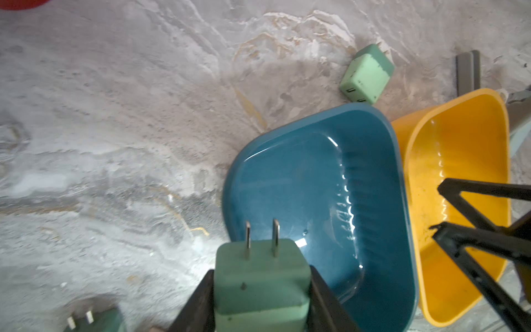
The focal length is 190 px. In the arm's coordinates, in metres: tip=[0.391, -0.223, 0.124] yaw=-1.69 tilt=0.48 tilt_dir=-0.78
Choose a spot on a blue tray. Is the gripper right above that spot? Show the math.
Blue tray: at (318, 175)
Spot straight below the gripper: (261, 274)
Offset right in the image: about 0.102 m
Offset up in the image: about 0.031 m
Image right, in the arm's axes = (cos(yaw), sin(yaw)) = (cos(-1.69), sin(-1.69)) = (-0.119, -0.993)
Image up, in the arm's axes = (-sin(yaw), cos(yaw)) = (0.993, -0.119)
Move = offset right * image right + offset up * image up = 0.102 * (-0.119, -0.993) + 0.031 * (0.993, -0.119) = (0.019, -0.105) m
Target = tip + move = (0.391, -0.223) + (0.019, -0.105) = (0.410, -0.328) m
Length of the move = sqrt(0.019^2 + (-0.105)^2) = 0.107 m
Lined up (within 0.02 m)? 0.107 >= 0.02, so no
